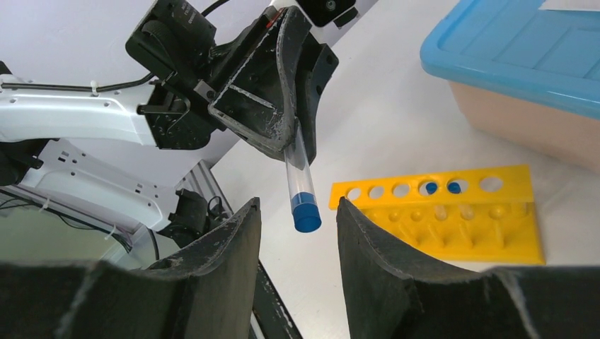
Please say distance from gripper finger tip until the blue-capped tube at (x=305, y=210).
1.1 cm

